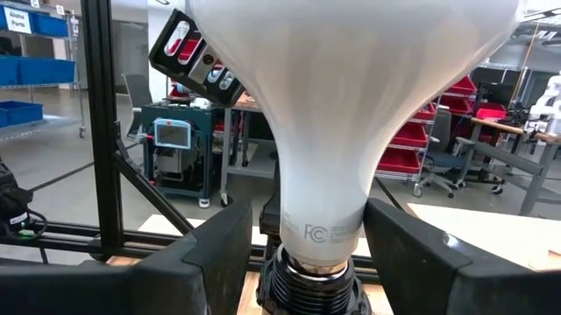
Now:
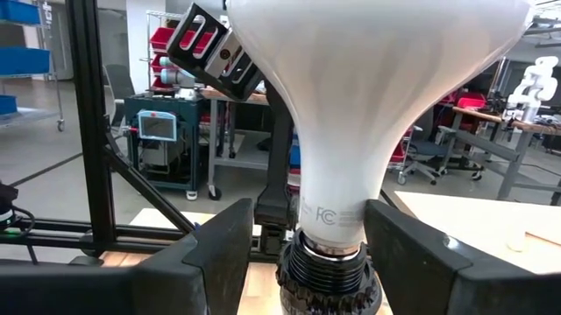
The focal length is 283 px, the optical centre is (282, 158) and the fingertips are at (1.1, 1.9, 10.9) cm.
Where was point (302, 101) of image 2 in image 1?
[278, 106]
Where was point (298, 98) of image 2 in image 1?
[273, 103]
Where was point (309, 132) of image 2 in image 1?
[287, 139]
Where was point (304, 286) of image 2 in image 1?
[283, 308]
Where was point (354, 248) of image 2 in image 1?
[341, 265]
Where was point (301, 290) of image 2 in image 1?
[279, 312]
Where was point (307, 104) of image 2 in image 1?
[283, 109]
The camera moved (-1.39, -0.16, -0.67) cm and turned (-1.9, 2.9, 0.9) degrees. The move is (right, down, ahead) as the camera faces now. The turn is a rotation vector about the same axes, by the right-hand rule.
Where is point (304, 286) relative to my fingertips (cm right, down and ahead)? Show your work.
Match in image 1: (283, 308)
Lens distortion: small
Corrected for the turn = (283, 308) rotated by (1.9, -2.9, -0.9) degrees = (271, 296)
Parallax in x = 271 − 304 = -33 px
Pixels from centre = 271 − 282 = -11 px
Depth = (focal length × move right − pixels from centre × move ahead) ÷ parallax = (283 × (-1.39) − (-11) × (-0.67)) ÷ (-33) = (-393.37 − 7.37) ÷ (-33) = -400.74 ÷ (-33) = 12.1 cm
Right of the camera = (x − centre x) × depth ÷ focal length = (304 − 282) × 12.1 ÷ 283 = 0.9 cm
Down from the camera = (y − centre y) × depth ÷ focal length = (286 − 158) × 12.1 ÷ 283 = 5.5 cm
Offset = (right, down, depth) − fingertips = (0.9, 5.5, 12.1) − (1.1, 1.9, 10.9) = (-0.2, 3.6, 1.2) cm
Would closing now pinch that exact spot? no
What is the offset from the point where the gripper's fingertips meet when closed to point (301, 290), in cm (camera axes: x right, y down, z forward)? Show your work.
Match in image 1: (279, 312)
Lens distortion: small
Corrected for the turn = (279, 312) rotated by (1.9, -2.9, -0.9) degrees = (267, 300)
Parallax in x = 267 − 301 = -34 px
Pixels from centre = 267 − 282 = -15 px
Depth = (focal length × move right − pixels from centre × move ahead) ÷ parallax = (283 × (-1.39) − (-15) × (-0.67)) ÷ (-34) = (-393.37 − 10.05) ÷ (-34) = -403.42 ÷ (-34) = 11.9 cm
Right of the camera = (x − centre x) × depth ÷ focal length = (301 − 282) × 11.9 ÷ 283 = 0.8 cm
Down from the camera = (y − centre y) × depth ÷ focal length = (290 − 158) × 11.9 ÷ 283 = 5.6 cm
Offset = (right, down, depth) − fingertips = (0.8, 5.6, 11.9) − (1.1, 1.9, 10.9) = (-0.3, 3.7, 1.0) cm
Would closing now pinch that exact spot? no
